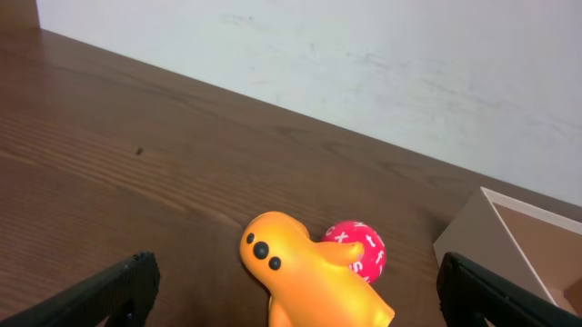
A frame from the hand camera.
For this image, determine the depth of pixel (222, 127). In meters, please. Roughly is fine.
0.47

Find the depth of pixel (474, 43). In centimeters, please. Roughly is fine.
50

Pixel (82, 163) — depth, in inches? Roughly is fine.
13

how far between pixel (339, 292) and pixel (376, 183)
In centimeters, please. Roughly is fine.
29

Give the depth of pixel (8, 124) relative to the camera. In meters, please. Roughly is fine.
0.33

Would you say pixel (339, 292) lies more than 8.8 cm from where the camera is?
Yes.

